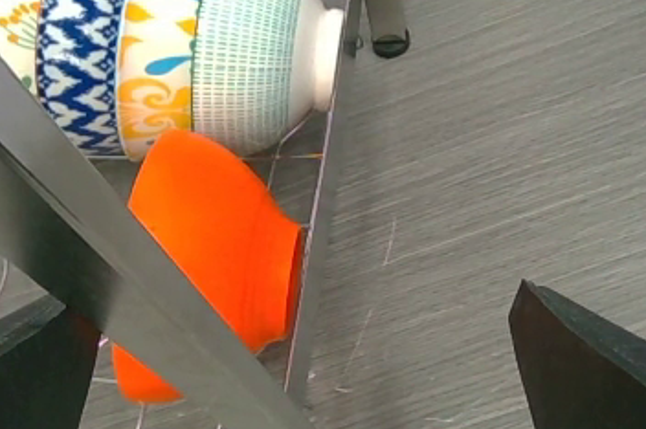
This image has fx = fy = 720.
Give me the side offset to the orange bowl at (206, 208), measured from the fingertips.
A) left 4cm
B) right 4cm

A) left 4cm

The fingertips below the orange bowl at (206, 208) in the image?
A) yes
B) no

A) yes

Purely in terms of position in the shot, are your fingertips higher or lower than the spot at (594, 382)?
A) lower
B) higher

B) higher

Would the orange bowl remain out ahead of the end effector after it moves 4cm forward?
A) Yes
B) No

A) Yes

